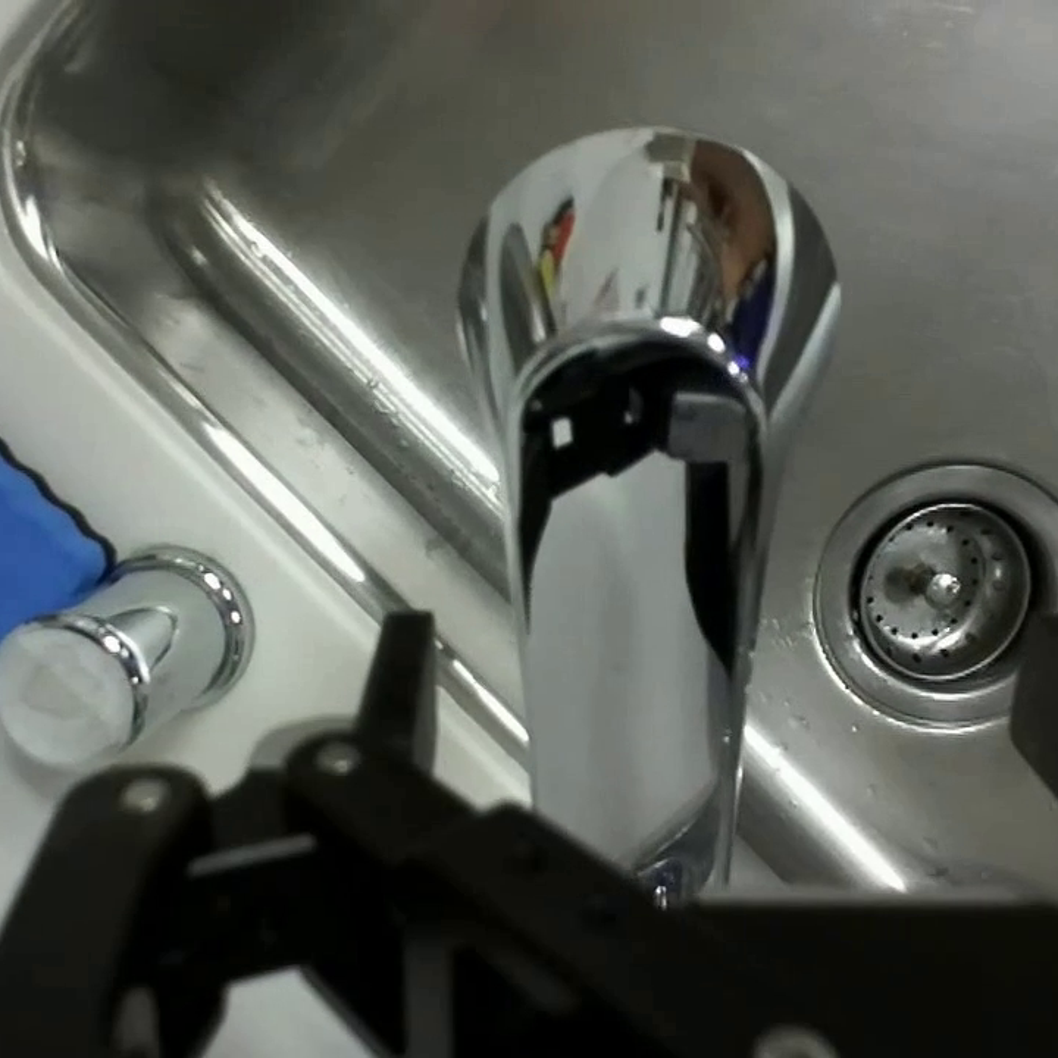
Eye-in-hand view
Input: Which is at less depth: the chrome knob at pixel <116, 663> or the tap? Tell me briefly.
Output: It's the tap.
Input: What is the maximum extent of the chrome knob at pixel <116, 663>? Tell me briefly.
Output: Around 0.078 metres long.
